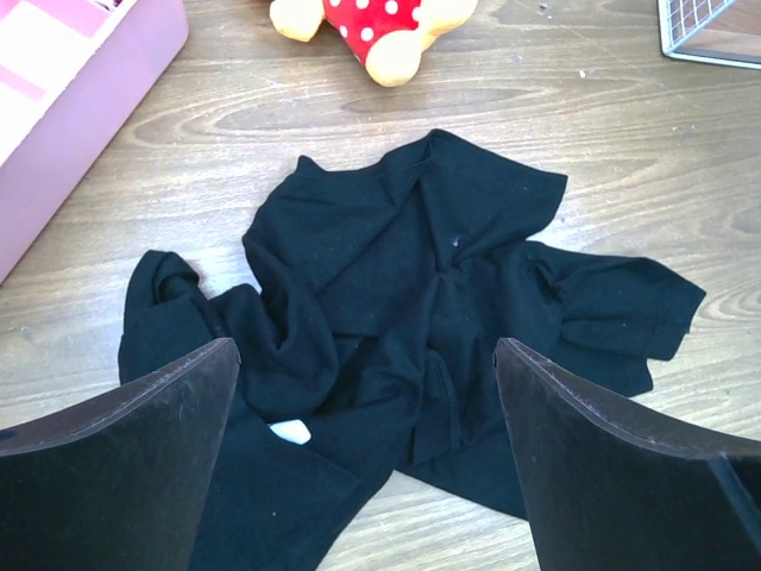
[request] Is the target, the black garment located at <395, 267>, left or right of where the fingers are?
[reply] right
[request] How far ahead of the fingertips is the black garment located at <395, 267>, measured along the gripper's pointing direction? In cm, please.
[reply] 15.1
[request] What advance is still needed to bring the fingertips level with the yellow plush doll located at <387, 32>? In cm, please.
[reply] 25.8
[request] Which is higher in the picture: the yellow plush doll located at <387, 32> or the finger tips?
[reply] the yellow plush doll located at <387, 32>
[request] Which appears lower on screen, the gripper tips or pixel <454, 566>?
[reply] pixel <454, 566>
